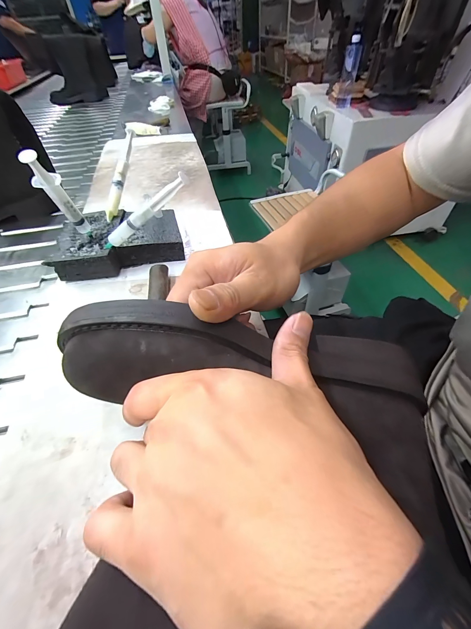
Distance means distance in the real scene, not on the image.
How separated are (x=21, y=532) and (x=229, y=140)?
2.605 m

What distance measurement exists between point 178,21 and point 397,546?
8.790 ft

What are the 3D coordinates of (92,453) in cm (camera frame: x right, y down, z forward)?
(-11.7, 11.4, 21.7)

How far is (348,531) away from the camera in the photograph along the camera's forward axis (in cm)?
7.7

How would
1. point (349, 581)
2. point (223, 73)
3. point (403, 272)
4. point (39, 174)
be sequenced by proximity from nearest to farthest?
point (349, 581)
point (39, 174)
point (403, 272)
point (223, 73)

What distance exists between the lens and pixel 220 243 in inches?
18.50

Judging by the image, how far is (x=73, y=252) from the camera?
13.69 inches

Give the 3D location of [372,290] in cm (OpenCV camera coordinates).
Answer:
(76.0, -13.1, 146.9)

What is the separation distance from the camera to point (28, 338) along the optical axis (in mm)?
368

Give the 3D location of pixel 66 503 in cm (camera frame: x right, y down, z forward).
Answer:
(-12.4, 13.9, 19.5)

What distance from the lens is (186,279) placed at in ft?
0.646

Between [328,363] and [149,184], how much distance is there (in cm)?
52.1

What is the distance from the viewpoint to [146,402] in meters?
0.142

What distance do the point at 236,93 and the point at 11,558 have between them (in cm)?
266.5

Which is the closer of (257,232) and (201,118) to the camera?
(257,232)

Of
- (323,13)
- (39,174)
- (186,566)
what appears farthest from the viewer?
(323,13)

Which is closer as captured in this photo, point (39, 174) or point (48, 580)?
point (48, 580)

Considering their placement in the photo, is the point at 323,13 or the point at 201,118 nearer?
the point at 323,13

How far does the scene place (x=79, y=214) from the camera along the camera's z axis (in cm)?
32.5

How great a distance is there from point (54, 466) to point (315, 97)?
184.8cm

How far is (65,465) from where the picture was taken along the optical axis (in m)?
0.211

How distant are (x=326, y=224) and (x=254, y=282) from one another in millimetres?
127

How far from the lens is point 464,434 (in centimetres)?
26.4
